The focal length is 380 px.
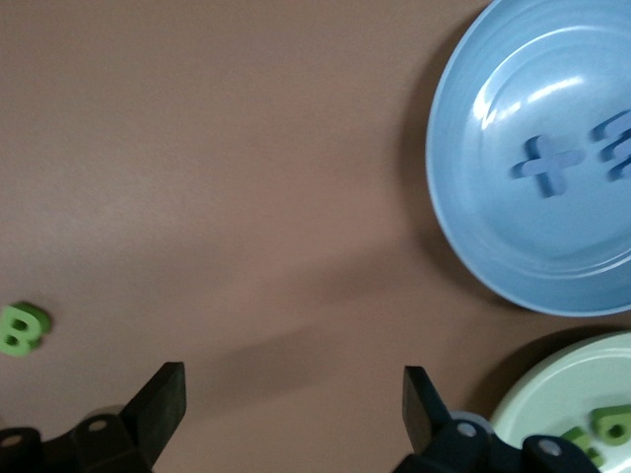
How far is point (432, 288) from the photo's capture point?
246mm

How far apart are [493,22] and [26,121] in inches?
10.60

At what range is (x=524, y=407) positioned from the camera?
255 mm

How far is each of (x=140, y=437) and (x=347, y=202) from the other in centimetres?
16.3

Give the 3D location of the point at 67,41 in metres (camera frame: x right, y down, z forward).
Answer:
(-0.143, -0.113, 0.215)

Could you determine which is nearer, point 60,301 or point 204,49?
point 204,49

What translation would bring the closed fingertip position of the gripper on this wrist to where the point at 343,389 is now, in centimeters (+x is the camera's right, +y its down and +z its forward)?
(2.7, 3.8, 9.2)

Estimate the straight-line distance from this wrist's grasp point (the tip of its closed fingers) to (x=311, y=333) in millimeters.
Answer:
85

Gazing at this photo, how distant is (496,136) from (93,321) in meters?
0.28

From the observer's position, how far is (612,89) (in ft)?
0.73

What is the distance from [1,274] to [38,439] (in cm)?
18.6

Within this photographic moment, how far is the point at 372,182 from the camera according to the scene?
234 mm

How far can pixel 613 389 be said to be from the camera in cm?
25.8

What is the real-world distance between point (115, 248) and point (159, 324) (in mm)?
55

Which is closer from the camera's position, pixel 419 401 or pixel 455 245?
pixel 419 401

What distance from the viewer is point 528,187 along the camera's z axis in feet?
0.76

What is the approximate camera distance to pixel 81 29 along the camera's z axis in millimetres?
214

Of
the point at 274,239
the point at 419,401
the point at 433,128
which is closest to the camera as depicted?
the point at 419,401

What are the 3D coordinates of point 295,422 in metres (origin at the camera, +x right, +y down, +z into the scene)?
(-0.016, 0.124, 0.260)

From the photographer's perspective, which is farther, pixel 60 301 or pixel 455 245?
pixel 60 301

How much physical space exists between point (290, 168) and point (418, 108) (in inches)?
3.32

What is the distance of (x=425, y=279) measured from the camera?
24.5cm

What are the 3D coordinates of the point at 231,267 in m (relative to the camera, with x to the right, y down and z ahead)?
(-0.055, 0.017, 0.240)

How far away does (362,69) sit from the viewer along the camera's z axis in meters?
0.22

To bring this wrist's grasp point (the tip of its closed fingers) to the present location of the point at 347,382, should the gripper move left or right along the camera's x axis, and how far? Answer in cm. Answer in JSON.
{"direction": "right", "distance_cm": 3.0}

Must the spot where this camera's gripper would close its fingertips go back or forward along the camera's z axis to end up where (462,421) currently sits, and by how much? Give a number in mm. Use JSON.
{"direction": "back", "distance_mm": 55}

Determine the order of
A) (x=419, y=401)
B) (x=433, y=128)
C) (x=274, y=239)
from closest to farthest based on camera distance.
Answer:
(x=419, y=401)
(x=433, y=128)
(x=274, y=239)
